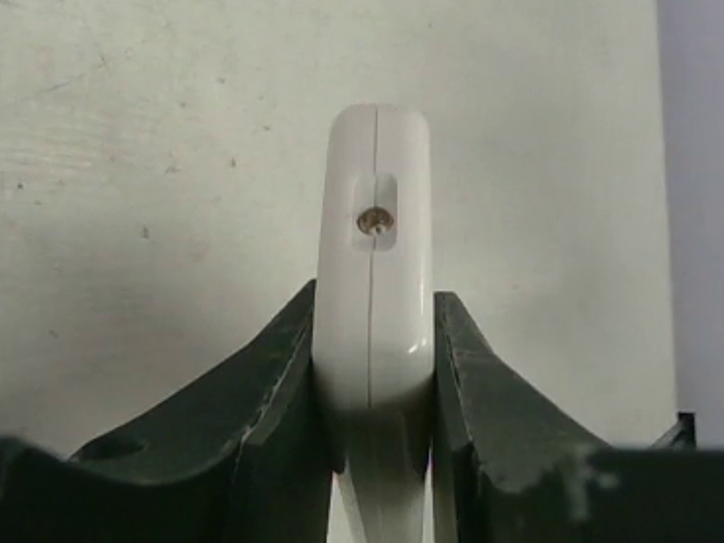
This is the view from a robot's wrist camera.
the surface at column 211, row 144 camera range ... 9 inches
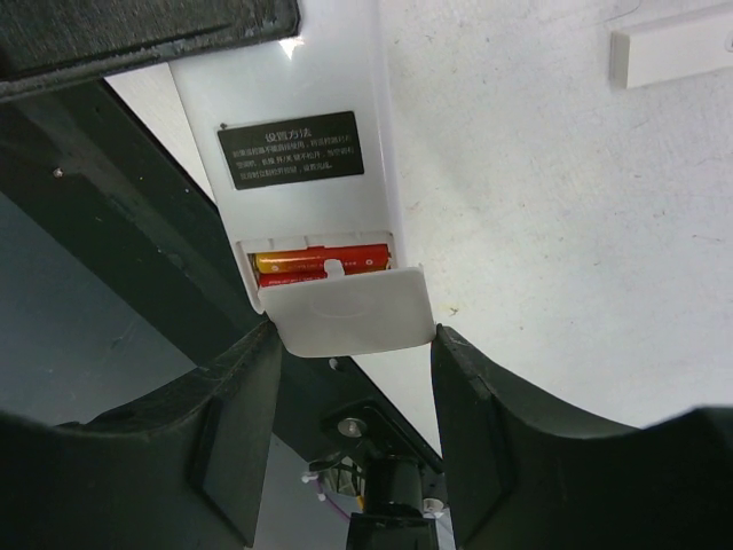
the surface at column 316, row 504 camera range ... 23 inches
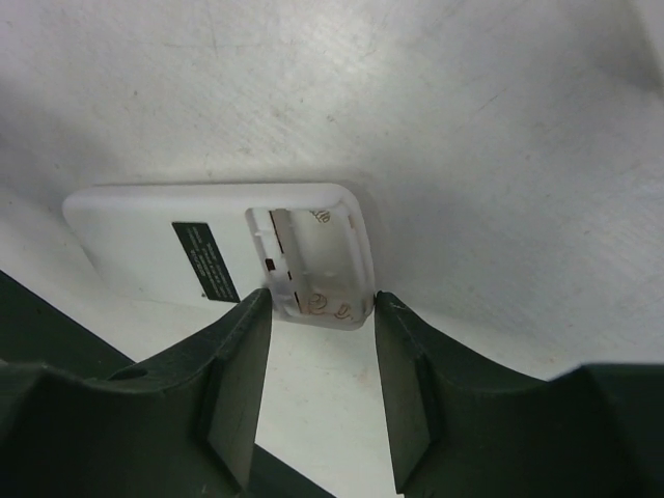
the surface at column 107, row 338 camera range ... 10 inches
